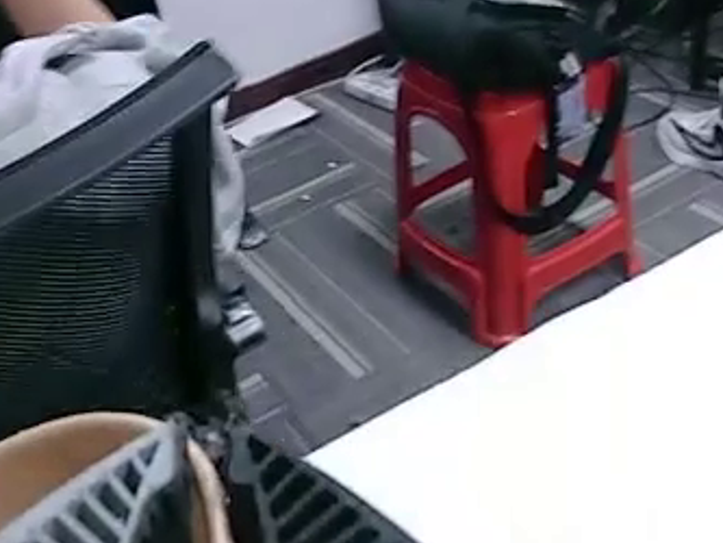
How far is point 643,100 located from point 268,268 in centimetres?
95.7

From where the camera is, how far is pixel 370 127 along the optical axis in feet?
7.784

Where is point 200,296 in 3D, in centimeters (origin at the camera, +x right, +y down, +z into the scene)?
(-11.7, 1.8, 70.8)

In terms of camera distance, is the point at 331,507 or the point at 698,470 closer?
the point at 331,507

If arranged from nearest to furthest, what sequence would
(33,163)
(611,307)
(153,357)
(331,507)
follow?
(331,507), (33,163), (611,307), (153,357)

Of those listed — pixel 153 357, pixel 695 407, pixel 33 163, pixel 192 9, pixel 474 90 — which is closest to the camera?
pixel 33 163

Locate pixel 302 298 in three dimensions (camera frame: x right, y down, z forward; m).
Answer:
(-0.112, 0.052, 1.873)

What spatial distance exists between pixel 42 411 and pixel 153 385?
0.102 metres

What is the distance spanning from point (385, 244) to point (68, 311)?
4.613ft

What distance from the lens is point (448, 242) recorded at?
6.150 ft

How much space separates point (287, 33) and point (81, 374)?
1975 millimetres

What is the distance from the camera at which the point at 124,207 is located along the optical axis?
0.583 meters

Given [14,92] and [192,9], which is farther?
[192,9]

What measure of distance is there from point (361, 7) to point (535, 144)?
1.125m

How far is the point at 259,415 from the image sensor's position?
163.8cm

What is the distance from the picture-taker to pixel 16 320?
56.6 centimetres

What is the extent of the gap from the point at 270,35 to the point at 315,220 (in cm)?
62.6

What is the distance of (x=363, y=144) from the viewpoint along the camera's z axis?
231.3 cm

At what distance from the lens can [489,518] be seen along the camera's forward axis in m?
0.482

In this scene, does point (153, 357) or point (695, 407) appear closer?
point (695, 407)

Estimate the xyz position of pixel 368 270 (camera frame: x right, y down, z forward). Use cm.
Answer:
(1.2, -0.2, 192.1)

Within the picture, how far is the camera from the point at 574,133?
1.593 metres

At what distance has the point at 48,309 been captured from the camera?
1.902ft
